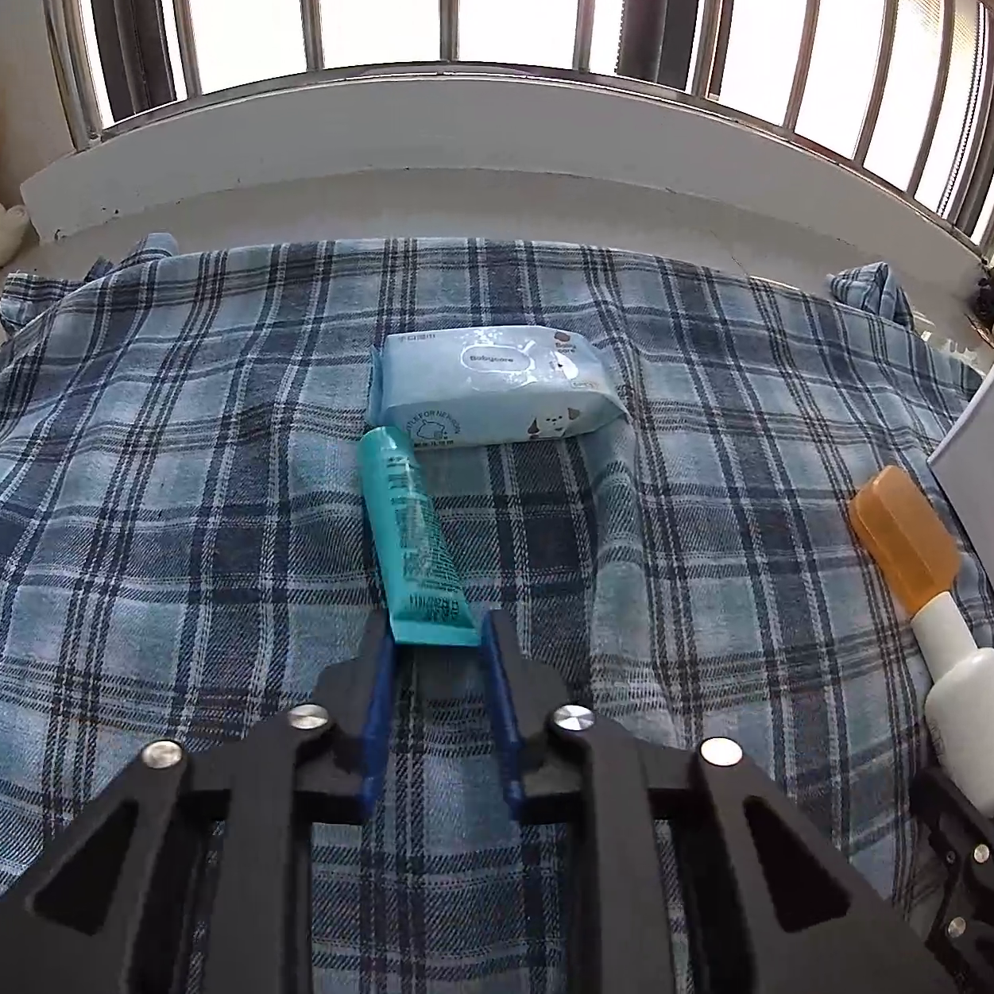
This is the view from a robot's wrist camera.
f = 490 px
Q1. Does the teal tube have a width larger than 8 mm? (Y/N)
A1. Y.

Q2. Image-space vertical direction needed to move the teal tube onto the pale blue wipes pack: up or down?
A2. Up.

